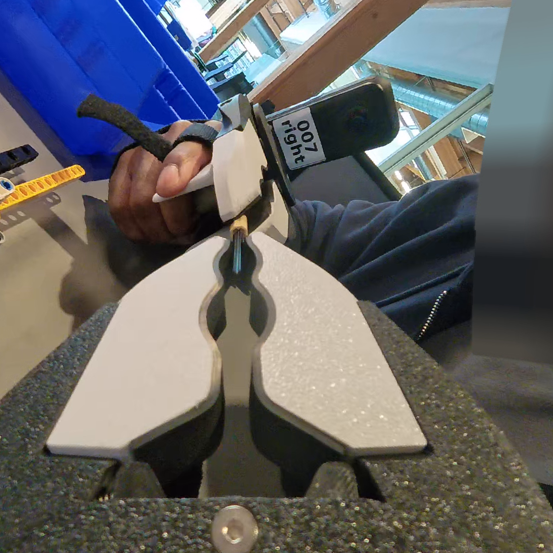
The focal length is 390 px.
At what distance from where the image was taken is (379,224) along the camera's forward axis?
421 millimetres

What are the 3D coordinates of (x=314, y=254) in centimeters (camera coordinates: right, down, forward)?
(4.1, -2.4, 44.8)

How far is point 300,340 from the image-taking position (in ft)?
0.28

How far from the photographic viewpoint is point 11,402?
0.07 meters

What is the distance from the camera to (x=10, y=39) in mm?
265

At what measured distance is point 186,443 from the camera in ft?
0.23

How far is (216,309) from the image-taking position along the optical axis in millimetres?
102

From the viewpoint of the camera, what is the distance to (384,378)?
0.08m

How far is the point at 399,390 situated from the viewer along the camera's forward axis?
7.6 centimetres

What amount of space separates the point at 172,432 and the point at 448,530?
0.142 ft

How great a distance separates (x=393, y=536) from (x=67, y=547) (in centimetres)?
4.1

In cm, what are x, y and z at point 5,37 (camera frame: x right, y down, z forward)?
(-20.2, -17.7, 26.5)

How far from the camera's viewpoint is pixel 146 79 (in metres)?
0.26

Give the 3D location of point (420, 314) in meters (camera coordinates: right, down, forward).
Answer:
(0.117, 0.032, 0.336)
